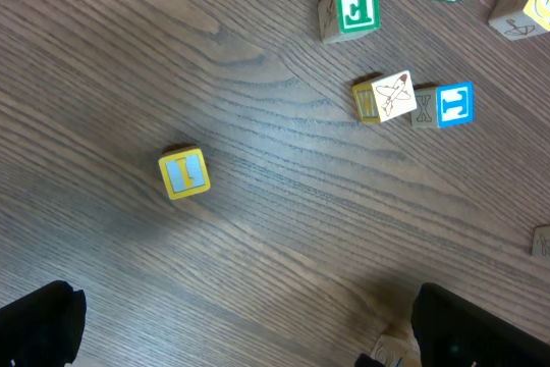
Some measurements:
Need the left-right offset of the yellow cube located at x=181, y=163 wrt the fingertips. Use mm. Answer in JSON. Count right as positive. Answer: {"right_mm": -37}
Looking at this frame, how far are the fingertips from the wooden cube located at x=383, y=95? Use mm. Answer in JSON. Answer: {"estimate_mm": 202}
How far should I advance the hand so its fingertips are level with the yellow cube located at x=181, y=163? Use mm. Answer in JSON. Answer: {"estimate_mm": 136}
